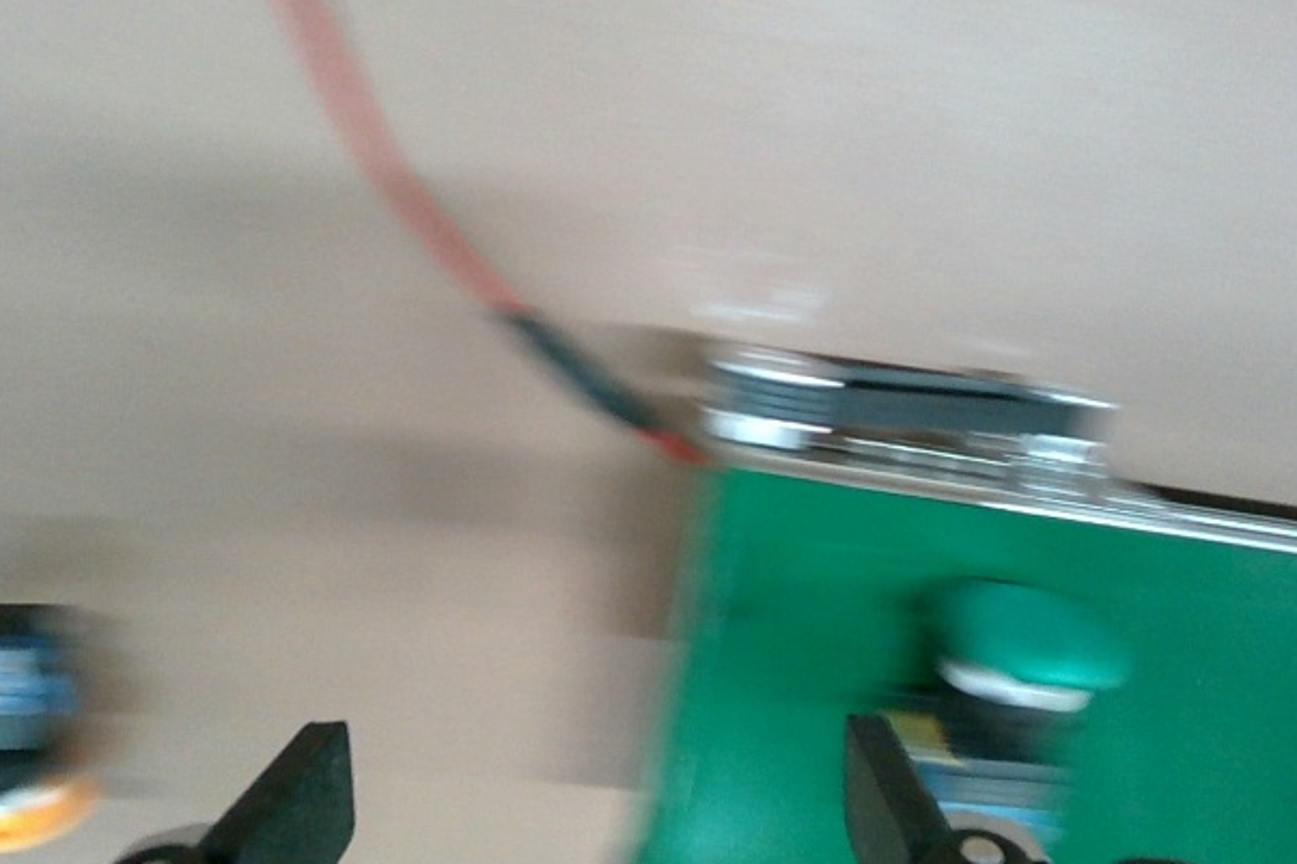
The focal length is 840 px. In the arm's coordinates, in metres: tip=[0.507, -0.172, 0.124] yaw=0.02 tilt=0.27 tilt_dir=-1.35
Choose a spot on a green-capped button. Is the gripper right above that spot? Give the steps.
Green-capped button: pixel (1015, 662)
Going straight down, the gripper lands at: (603, 467)
Offset right in the picture ≈ 0.112 m
Offset up in the picture ≈ -0.028 m
Picture right, in the arm's axes = (cos(yaw), sin(yaw)) = (cos(0.02), sin(0.02)) = (1.000, 0.020)
Picture up, in the arm's axes = (-sin(yaw), cos(yaw)) = (-0.020, 1.000)
Move = offset right * picture right + offset up * picture up = 0.112 * (1.000, 0.020) + (-0.028) * (-0.020, 1.000) = (0.113, -0.026) m
New position = tip + move = (0.507, -0.172) + (0.113, -0.026) = (0.620, -0.198) m
Length of the move = sqrt(0.113^2 + (-0.026)^2) = 0.116 m
Lined up (within 0.02 m)? 0.116 >= 0.02, so no
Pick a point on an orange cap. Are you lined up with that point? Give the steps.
Orange cap: pixel (20, 821)
Going straight down, the gripper lands at: (603, 467)
Offset right in the picture ≈ -0.210 m
Offset up in the picture ≈ -0.115 m
Picture right, in the arm's axes = (cos(yaw), sin(yaw)) = (cos(0.02), sin(0.02)) = (1.000, 0.020)
Picture up, in the arm's axes = (-sin(yaw), cos(yaw)) = (-0.020, 1.000)
Move = offset right * picture right + offset up * picture up = -0.210 * (1.000, 0.020) + (-0.115) * (-0.020, 1.000) = (-0.208, -0.119) m
New position = tip + move = (0.507, -0.172) + (-0.208, -0.119) = (0.299, -0.291) m
Length of the move = sqrt((-0.208)^2 + (-0.119)^2) = 0.240 m
Lined up (within 0.02 m)? 0.240 >= 0.02, so no
